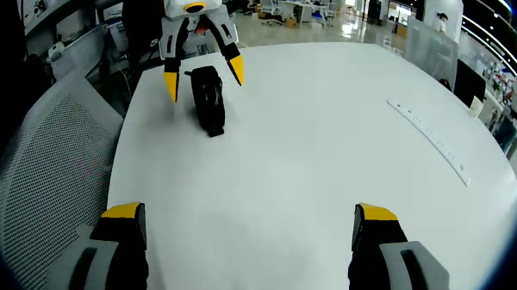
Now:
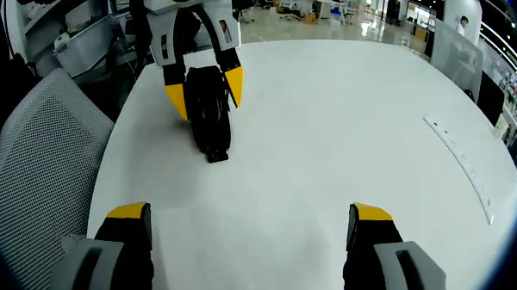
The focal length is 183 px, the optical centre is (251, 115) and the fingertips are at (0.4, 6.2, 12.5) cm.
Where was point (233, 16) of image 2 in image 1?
[230, 21]
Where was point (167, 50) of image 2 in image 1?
[171, 47]
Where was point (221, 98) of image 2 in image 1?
[218, 88]
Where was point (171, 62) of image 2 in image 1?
[172, 56]
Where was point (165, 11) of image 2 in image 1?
[178, 18]
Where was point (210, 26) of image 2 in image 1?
[214, 28]
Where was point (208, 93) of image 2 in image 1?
[210, 84]
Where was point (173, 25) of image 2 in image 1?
[179, 29]
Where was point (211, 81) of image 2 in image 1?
[210, 75]
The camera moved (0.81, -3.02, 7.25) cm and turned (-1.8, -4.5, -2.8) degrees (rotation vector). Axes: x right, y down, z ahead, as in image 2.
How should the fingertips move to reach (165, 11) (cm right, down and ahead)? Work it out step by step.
Same point in image 1: (178, 18)
Lens distortion: too large to triangulate
Estimated depth ≈ 14.7 cm
Right of the camera ≈ -8.6 cm
Down from the camera ≈ -10.4 cm
Offset = (right, down, depth) - fingertips = (-8.6, -10.4, 14.7) - (0.4, 6.2, 12.5) = (-9.0, -16.6, 2.2) cm
Would closing now pinch that exact spot? no
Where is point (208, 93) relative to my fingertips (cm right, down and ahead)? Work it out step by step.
Same point in image 1: (210, 84)
Lens distortion: small
Corrected for the turn = (210, 84) rotated by (1.8, 4.5, 2.8) degrees = (226, 77)
Shift in x = 226 - 208 = 18 px
Pixels from centre = 226 - 251 = -25 px
Depth = (focal length · move right - pixels from centre · move ahead) / shift = (183 · 0.81 - (-25) · 7.25) / 18 = (148.23 - (-181.25)) / 18 = 329.48 / 18 = 18.3 cm
Right of the camera = (x - centre x) · depth / focal length = (208 - 251) · 18.3 / 183 = -4.3 cm
Down from the camera = (y - centre y) · depth / focal length = (93 - 115) · 18.3 / 183 = -2.2 cm
Offset = (right, down, depth) - fingertips = (-4.3, -2.2, 18.3) - (0.4, 6.2, 12.5) = (-4.7, -8.4, 5.8) cm
Would closing now pinch that exact spot? no
